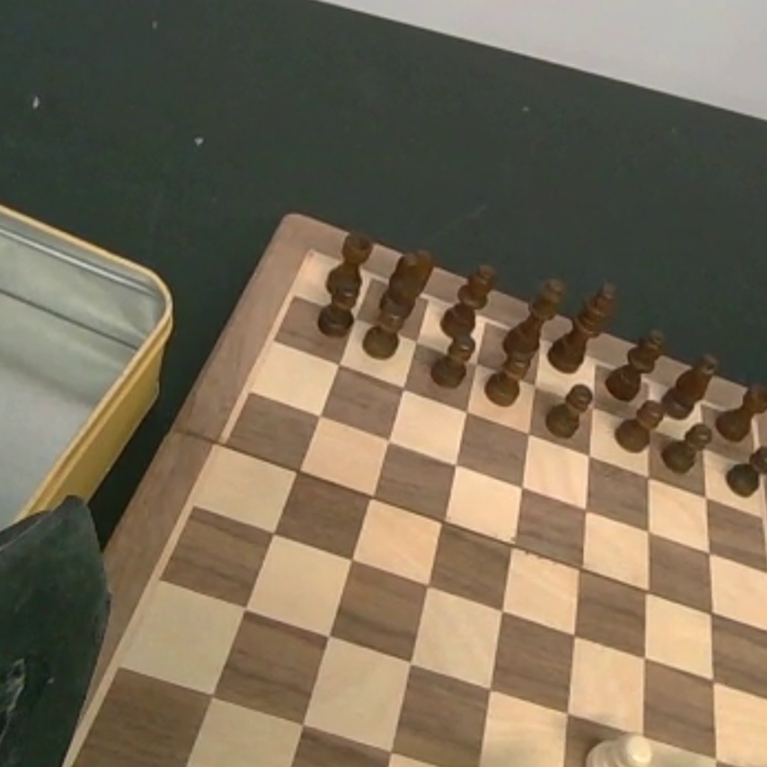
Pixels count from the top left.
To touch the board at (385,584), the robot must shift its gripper 4.5 centimetres to the left, 17.6 centimetres down and 16.7 centimetres forward.
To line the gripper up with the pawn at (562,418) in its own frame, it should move 2.6 centimetres to the right and 16.6 centimetres down.
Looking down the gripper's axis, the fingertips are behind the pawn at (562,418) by 26.0 centimetres.
